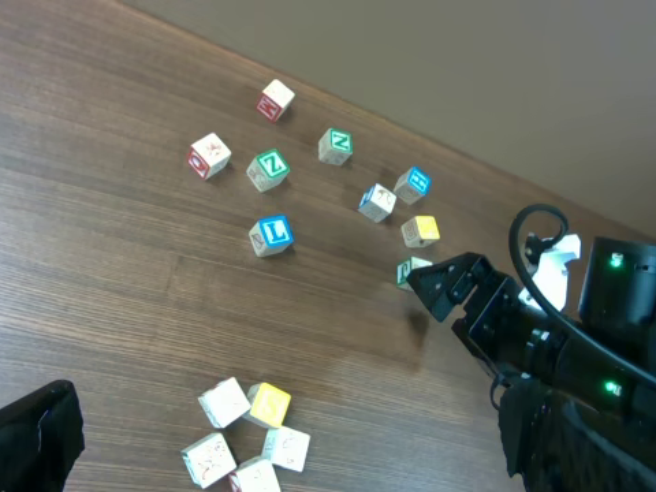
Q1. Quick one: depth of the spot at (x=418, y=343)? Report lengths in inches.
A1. around 20.1 inches

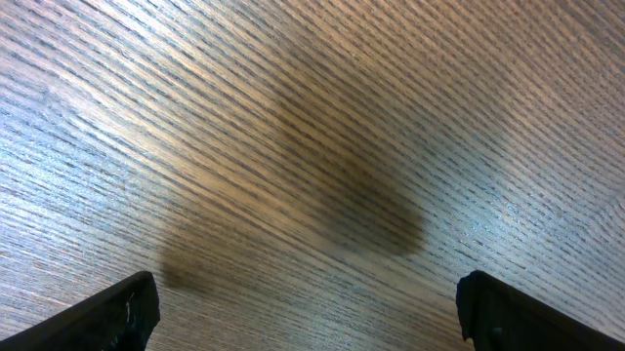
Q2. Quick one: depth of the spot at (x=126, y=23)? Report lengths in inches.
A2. around 3.0 inches

